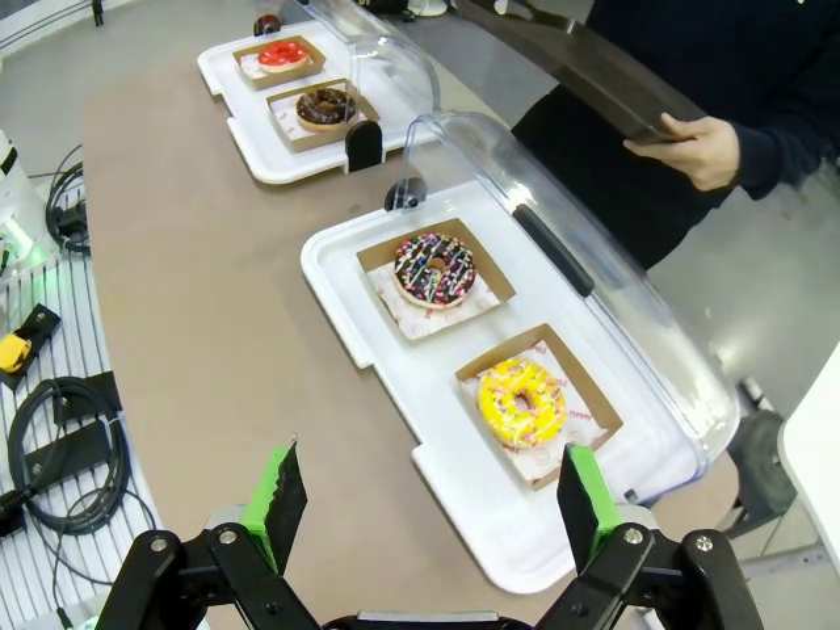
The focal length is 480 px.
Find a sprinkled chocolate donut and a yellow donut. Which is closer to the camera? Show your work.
Sprinkled chocolate donut: pixel (436, 268), depth ≈ 53.7 cm
Yellow donut: pixel (520, 427), depth ≈ 44.1 cm
Depths: 44.1 < 53.7
Answer: yellow donut
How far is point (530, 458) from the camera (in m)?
0.456
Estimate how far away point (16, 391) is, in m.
0.550
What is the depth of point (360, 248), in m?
0.564
